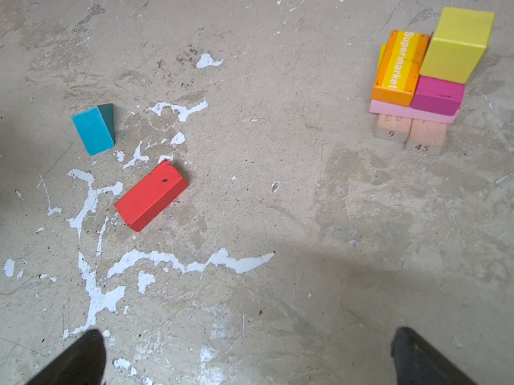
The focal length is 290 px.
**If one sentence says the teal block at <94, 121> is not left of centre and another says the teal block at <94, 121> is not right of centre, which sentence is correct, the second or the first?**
the second

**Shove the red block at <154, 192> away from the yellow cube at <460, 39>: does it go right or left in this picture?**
left

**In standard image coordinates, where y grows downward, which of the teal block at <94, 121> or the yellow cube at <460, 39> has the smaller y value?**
the yellow cube

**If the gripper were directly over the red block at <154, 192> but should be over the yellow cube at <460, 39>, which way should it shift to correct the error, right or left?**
right

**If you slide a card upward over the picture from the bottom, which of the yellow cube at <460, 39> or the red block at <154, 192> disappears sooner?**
the red block

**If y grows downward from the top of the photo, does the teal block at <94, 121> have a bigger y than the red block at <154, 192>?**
no

